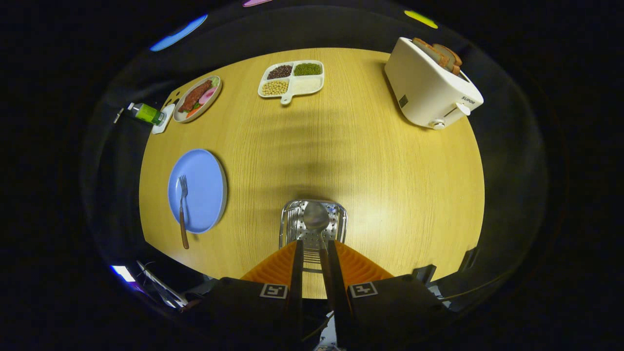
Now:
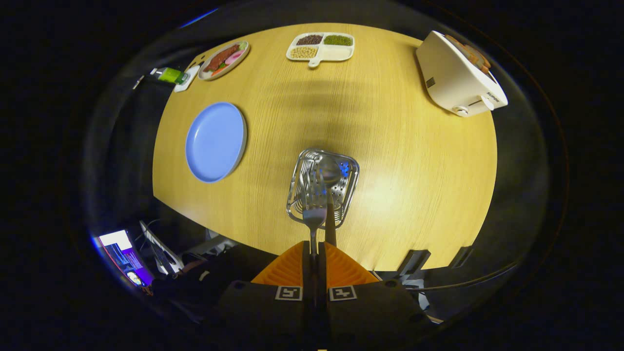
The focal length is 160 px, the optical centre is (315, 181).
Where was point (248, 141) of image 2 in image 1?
[230, 190]
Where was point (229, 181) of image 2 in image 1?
[217, 231]
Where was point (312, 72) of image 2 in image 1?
[285, 110]
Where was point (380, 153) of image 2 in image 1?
[366, 187]
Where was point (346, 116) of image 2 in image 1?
[326, 154]
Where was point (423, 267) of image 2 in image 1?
[432, 279]
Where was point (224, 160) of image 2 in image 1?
[209, 210]
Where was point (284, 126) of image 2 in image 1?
[264, 172]
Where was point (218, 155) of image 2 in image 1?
[202, 205]
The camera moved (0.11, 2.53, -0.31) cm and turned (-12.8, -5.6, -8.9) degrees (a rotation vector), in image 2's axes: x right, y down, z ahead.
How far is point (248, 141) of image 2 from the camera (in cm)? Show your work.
Match in image 1: (230, 190)
Lens distortion: too large to triangulate
Depth ≈ 31.5 cm
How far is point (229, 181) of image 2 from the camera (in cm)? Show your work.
Match in image 1: (217, 231)
Lens distortion: too large to triangulate
Depth ≈ 33.8 cm
